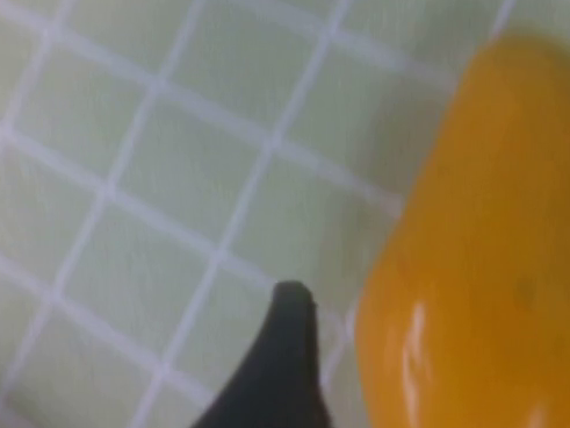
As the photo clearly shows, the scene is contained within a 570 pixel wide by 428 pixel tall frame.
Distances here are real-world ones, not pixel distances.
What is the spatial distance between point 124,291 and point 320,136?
0.271ft

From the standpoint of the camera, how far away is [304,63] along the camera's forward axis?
232 millimetres

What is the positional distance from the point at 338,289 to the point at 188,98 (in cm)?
8.2

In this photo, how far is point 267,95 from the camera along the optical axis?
0.233 m

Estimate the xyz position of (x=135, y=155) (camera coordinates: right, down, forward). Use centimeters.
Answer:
(-5.2, -2.0, 23.8)

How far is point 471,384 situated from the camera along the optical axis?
158 millimetres

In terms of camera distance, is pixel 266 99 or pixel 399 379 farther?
pixel 266 99

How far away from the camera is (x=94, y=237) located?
0.236 meters

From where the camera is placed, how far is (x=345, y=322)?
0.217 metres

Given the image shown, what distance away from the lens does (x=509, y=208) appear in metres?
0.166

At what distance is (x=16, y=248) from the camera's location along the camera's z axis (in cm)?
24.0

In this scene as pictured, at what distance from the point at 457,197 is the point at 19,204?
15.3 cm

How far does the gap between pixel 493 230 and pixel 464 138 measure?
0.031 meters

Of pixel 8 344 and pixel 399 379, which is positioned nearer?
pixel 399 379

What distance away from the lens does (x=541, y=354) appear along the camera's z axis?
6.13 inches

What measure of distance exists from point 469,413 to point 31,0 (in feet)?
0.675

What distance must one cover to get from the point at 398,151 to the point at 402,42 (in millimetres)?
36

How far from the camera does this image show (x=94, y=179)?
23.9 cm

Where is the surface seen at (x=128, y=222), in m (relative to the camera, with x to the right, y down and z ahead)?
(-0.053, 0.003, 0.235)

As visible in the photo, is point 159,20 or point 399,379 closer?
point 399,379

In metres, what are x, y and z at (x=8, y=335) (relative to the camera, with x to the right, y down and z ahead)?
(-0.094, 0.041, 0.235)
